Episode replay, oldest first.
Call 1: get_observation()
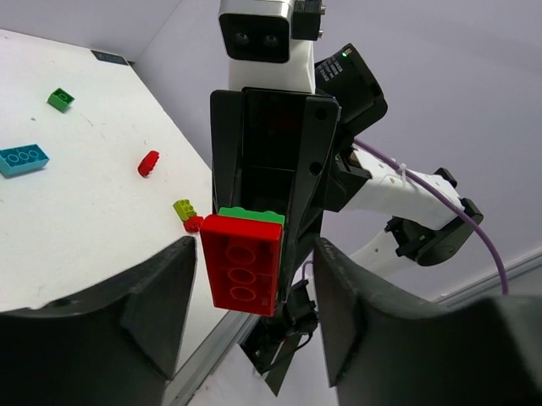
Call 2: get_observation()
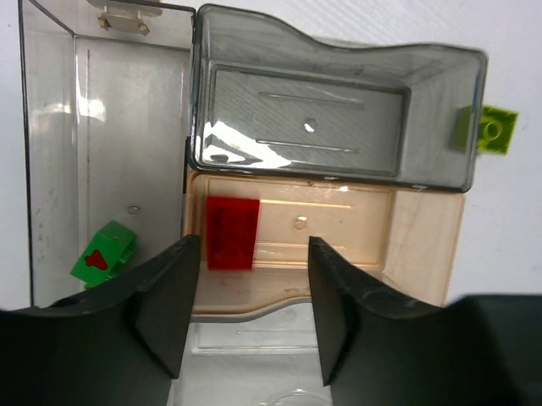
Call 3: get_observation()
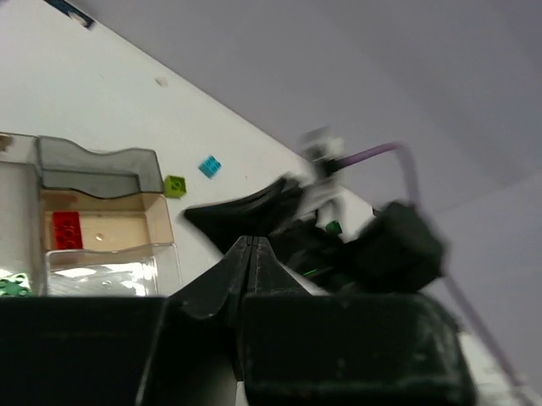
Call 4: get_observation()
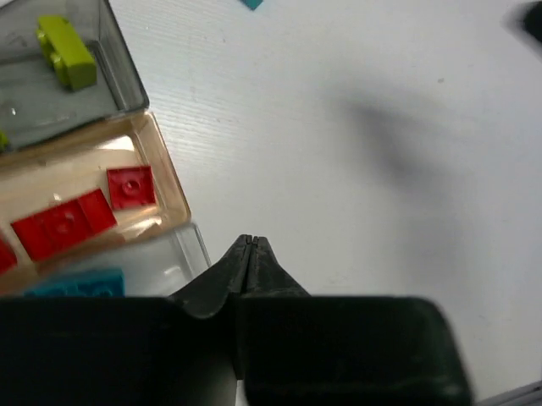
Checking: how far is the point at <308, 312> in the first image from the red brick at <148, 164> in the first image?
Roughly 17.1 inches in a straight line.
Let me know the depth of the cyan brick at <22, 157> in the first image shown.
It's roughly 19.2 inches from the lens.
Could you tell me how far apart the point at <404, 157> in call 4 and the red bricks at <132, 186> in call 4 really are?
Somewhere around 12.9 inches.
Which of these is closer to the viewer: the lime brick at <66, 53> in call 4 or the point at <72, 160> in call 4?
The lime brick at <66, 53> in call 4, it seems.
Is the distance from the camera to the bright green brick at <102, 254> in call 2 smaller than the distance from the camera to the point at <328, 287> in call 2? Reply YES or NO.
NO
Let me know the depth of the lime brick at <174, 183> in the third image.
Around 22.9 inches.
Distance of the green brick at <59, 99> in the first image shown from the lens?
Its depth is about 23.9 inches.
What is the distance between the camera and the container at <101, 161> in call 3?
I'd estimate 19.7 inches.
